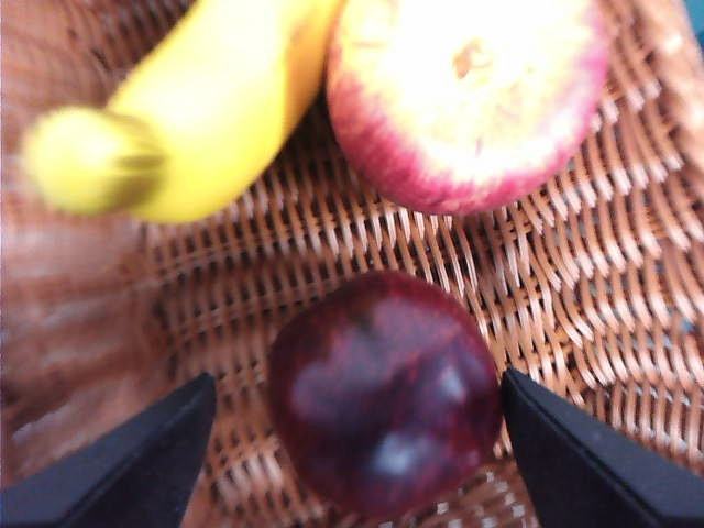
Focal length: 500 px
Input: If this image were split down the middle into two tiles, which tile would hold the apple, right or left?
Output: right
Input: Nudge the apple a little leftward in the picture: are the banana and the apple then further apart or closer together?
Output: closer together
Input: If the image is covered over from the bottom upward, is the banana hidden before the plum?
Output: no
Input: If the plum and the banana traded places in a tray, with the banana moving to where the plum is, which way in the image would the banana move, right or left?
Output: right
